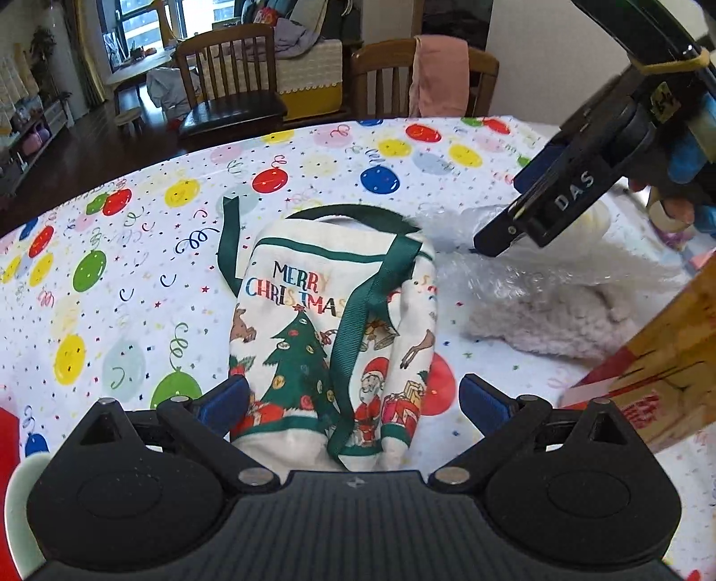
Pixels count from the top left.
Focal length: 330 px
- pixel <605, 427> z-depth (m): 0.067
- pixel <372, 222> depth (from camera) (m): 0.253
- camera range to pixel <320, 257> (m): 0.219
